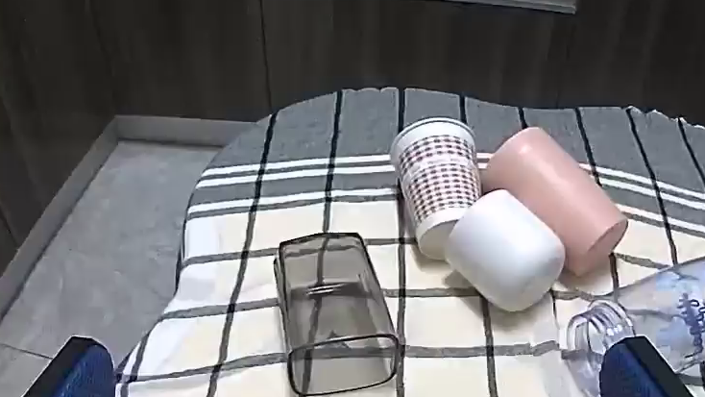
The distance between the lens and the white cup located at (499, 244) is 38.6 cm.
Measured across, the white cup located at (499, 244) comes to 7.9 cm.
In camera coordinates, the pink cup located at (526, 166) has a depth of 43.5 cm.
